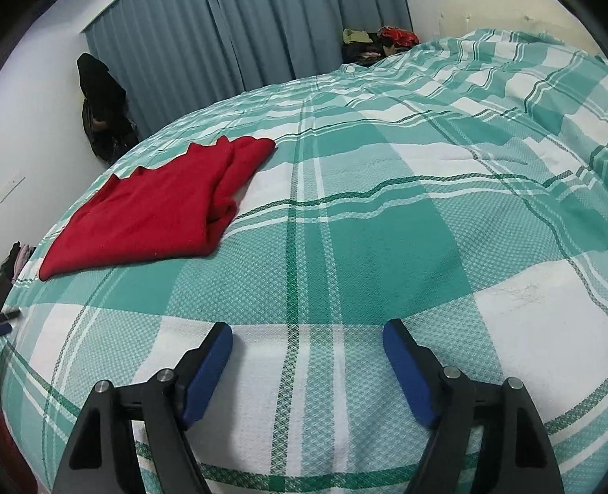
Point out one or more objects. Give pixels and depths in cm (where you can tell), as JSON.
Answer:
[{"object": "bed", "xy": [381, 226], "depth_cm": 12.8}, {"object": "wall", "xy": [43, 115]}]

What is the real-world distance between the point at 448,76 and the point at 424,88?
0.619 ft

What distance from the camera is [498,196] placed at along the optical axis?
0.408 ft

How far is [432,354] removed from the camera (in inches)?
2.65

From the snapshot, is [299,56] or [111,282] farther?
[299,56]

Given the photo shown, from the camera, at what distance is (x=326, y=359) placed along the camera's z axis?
8.4cm

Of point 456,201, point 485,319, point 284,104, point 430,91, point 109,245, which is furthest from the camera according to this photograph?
point 284,104

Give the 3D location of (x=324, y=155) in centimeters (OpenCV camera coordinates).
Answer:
(2.0, -8.9, 22.5)

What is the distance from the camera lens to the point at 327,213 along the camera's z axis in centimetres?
14.9

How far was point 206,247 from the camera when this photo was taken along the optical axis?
147 mm

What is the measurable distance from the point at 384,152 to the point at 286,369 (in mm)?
195

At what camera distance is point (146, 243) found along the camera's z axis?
0.16 meters

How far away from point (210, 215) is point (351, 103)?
36.0 centimetres

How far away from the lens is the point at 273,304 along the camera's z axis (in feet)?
0.35

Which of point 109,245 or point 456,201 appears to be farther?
point 109,245

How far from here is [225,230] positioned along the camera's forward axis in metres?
0.16

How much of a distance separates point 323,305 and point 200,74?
2.51 m

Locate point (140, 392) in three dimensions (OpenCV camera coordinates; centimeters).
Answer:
(-5.4, 4.7, 5.5)
